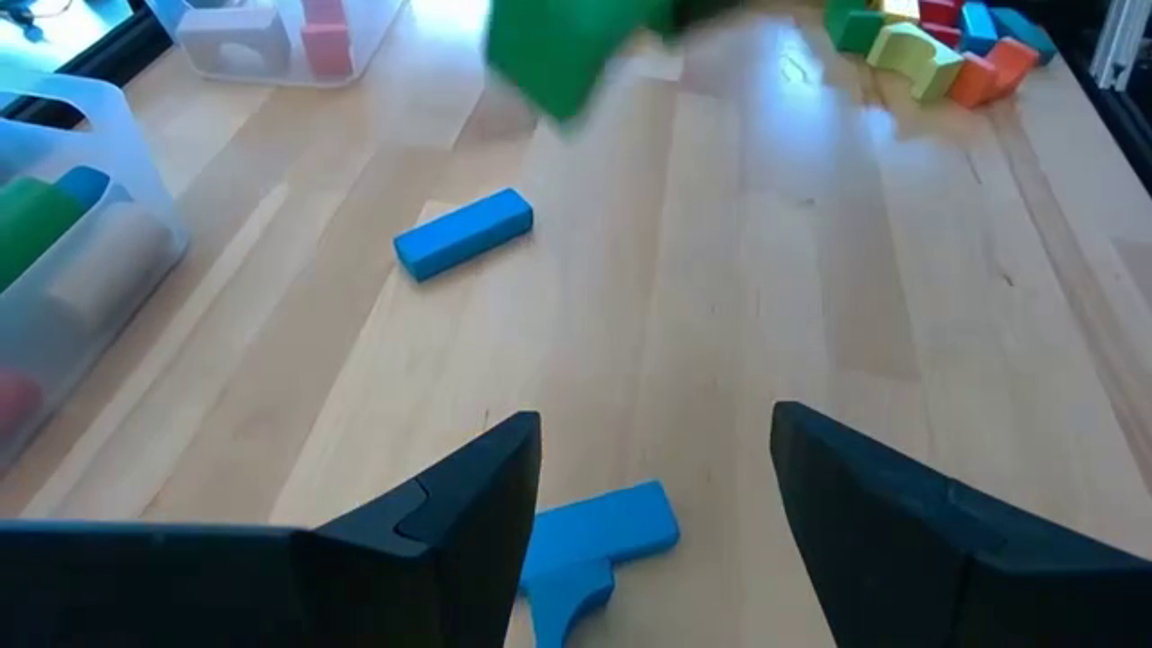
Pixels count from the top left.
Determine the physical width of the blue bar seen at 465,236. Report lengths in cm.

2.9 centimetres.

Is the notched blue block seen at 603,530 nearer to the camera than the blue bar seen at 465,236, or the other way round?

The notched blue block.

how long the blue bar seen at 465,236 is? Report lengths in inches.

3.1 inches.

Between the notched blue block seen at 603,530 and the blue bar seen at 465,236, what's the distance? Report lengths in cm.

17.2 centimetres.

